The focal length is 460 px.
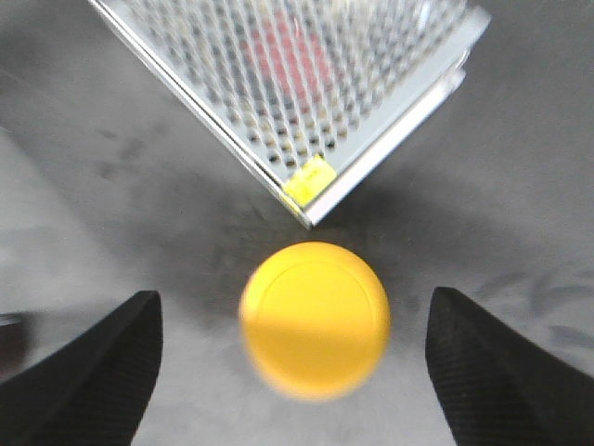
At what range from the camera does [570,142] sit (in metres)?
0.205

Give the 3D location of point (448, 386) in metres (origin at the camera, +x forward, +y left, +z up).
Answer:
(0.108, -0.035, -0.042)

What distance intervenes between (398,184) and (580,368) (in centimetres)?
10.6

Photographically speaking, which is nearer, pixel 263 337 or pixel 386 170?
pixel 263 337

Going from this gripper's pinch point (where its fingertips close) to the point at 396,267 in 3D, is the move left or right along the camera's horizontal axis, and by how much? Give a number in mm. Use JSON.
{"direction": "right", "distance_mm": 43}

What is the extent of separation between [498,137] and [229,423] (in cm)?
16.8

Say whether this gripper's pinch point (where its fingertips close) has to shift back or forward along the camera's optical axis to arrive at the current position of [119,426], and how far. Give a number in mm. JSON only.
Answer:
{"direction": "back", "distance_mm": 28}

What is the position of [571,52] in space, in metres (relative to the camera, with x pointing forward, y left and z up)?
(0.211, -0.125, 0.071)

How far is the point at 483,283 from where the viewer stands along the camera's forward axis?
19.6 cm

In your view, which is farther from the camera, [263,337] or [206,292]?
[206,292]

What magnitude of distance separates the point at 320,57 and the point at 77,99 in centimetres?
11.5

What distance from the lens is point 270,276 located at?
12.4cm

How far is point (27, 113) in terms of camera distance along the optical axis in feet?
0.686

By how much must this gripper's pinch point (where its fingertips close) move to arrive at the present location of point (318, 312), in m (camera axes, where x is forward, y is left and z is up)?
(0.000, -0.006, 0.003)

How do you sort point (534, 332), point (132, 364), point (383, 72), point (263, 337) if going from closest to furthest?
point (132, 364)
point (263, 337)
point (383, 72)
point (534, 332)

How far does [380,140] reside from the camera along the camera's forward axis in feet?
0.559

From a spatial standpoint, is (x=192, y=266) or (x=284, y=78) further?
(x=192, y=266)

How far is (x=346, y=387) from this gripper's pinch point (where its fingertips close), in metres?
0.021

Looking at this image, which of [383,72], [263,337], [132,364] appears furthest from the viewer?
[383,72]

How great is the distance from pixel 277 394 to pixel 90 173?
12.5 centimetres

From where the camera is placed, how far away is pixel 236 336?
194 millimetres

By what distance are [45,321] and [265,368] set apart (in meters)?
0.123

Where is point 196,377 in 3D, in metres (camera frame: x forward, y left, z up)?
(0.192, 0.042, -0.070)

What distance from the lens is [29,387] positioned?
74mm

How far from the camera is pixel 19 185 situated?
204 mm

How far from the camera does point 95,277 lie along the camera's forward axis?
7.80 inches

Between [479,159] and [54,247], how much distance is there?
189 millimetres
